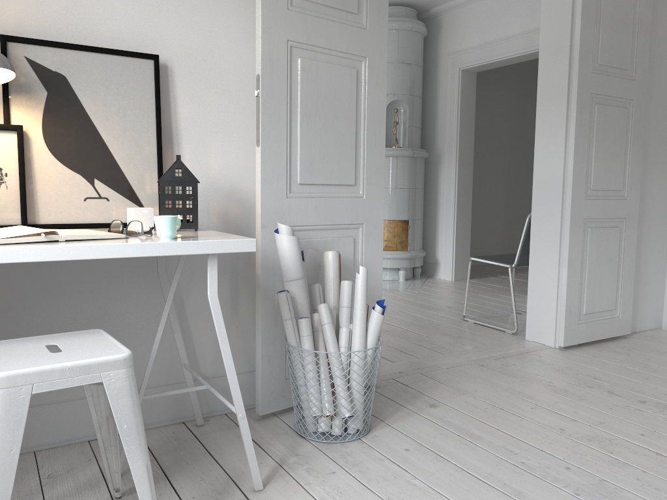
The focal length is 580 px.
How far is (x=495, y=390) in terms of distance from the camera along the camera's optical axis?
8.79 ft

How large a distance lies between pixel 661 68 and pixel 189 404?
11.6 feet

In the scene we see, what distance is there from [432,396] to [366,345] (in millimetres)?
564

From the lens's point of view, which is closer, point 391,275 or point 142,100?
point 142,100

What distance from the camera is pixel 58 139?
1907mm

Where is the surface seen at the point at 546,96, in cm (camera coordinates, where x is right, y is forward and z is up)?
(126, 342, 90)

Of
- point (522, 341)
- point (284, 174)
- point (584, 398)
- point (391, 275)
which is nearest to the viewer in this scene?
point (284, 174)

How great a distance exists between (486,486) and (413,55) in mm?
4759

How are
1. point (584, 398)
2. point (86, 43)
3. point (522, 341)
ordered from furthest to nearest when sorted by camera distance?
point (522, 341) → point (584, 398) → point (86, 43)

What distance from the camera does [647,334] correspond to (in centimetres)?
381

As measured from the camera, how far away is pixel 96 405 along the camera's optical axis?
1635 mm

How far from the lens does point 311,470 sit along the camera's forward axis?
1.89 metres

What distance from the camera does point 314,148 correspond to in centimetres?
235

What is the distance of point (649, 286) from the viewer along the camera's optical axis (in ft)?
12.8

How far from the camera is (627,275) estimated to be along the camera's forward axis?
364cm

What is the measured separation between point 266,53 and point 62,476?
1.61 metres

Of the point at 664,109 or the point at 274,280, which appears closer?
the point at 274,280

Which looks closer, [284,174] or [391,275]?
[284,174]

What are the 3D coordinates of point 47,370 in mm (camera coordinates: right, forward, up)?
(-619, 1250, -266)

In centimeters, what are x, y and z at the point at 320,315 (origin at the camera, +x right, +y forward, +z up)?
(-5, 223, -26)

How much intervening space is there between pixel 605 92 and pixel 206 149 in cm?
241

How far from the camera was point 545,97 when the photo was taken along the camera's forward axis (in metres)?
3.42

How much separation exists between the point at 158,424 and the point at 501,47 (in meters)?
4.52
